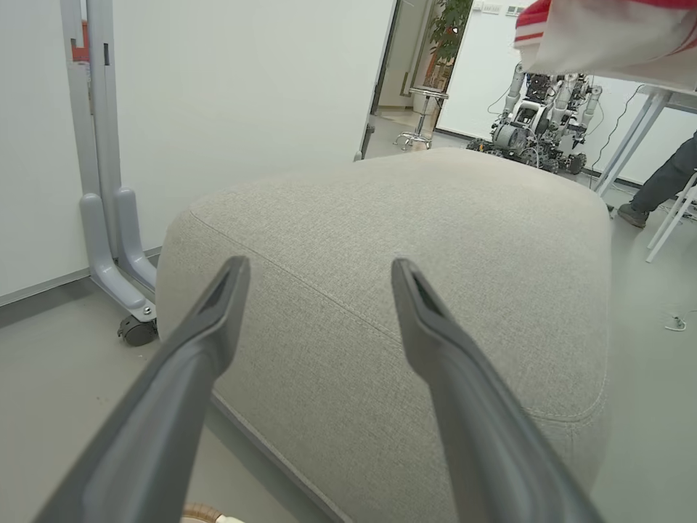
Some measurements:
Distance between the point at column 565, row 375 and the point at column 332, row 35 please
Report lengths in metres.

approximately 1.041 metres

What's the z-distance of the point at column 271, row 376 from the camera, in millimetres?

approximately 372 millimetres

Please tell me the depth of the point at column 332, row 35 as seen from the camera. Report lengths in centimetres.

approximately 99.7 centimetres

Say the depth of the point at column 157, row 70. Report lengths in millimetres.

approximately 624 millimetres

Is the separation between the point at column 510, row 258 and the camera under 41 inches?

yes

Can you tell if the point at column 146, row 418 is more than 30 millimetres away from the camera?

yes

